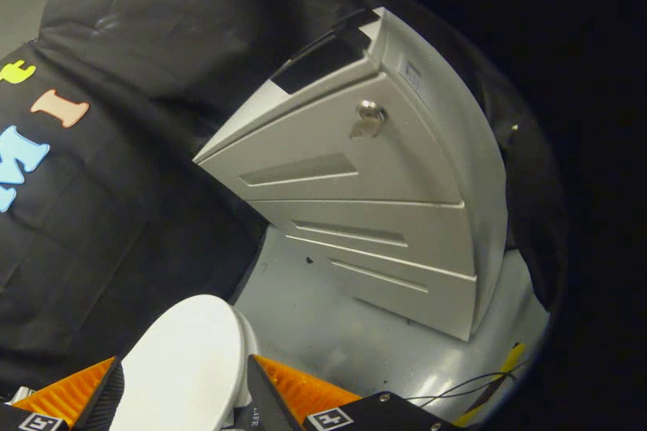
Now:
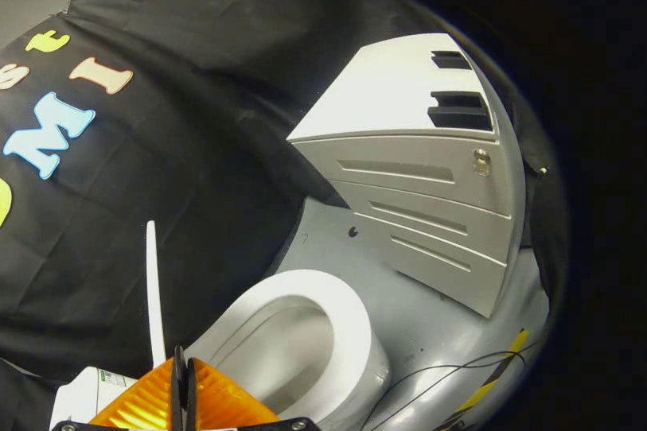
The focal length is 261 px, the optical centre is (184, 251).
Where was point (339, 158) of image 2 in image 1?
[240, 173]
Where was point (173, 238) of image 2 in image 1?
[124, 272]
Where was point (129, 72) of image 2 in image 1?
[85, 104]
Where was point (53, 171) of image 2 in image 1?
[10, 204]
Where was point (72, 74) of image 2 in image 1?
[33, 107]
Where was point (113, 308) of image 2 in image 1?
[66, 338]
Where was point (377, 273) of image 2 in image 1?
[336, 300]
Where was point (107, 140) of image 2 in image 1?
[59, 174]
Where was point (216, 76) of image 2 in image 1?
[166, 107]
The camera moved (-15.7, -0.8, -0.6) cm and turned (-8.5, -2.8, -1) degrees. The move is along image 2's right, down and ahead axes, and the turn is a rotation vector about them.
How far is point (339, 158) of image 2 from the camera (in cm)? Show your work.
Match in image 1: (240, 173)
Lens distortion: too large to triangulate
Depth by eye ≈ 36.2 cm
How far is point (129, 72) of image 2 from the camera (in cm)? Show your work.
Match in image 1: (85, 104)
Lens distortion: too large to triangulate
Depth by eye ≈ 91.9 cm
